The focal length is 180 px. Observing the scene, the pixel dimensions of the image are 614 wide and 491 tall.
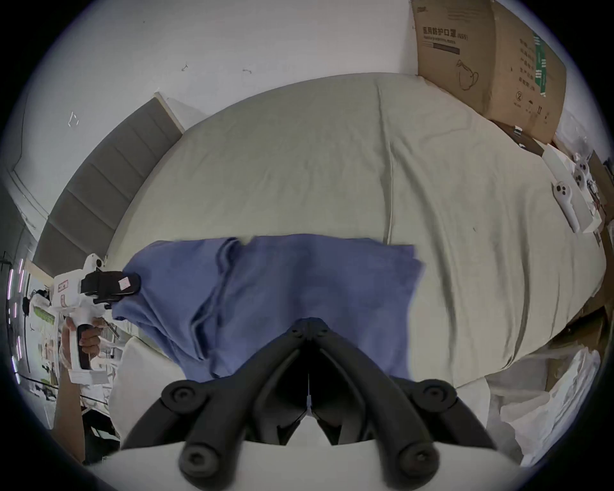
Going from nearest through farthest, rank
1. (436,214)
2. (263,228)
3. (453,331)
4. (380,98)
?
(453,331) → (436,214) → (263,228) → (380,98)

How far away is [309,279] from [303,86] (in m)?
0.881

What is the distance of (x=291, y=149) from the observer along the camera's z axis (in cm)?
33.6

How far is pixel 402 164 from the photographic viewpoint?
9.63 inches

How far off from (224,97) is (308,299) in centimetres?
121.0

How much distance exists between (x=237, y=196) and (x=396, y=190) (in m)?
0.263

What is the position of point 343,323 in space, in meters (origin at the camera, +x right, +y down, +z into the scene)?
(0.033, 0.070, 0.153)

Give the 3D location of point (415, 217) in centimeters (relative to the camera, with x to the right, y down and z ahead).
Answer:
(13.5, -3.6, 19.9)

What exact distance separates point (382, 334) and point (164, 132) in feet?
4.412

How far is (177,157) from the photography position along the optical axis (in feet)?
1.890

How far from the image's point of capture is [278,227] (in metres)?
0.245

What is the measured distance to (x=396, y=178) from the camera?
234 millimetres

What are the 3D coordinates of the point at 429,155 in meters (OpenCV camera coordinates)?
(0.211, -0.157, 0.243)

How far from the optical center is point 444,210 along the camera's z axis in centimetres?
19.2

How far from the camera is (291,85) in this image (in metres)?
0.684

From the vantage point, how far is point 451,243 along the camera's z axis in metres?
0.171

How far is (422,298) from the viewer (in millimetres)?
156

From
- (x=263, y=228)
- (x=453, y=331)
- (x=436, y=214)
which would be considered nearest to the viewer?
(x=453, y=331)

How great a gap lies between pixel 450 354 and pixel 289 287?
18.2 cm

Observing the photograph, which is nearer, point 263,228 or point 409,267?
point 409,267

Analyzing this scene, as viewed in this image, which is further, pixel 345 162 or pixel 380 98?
pixel 380 98

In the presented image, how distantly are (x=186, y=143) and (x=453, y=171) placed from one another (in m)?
0.997

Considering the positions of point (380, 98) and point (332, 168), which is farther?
point (380, 98)
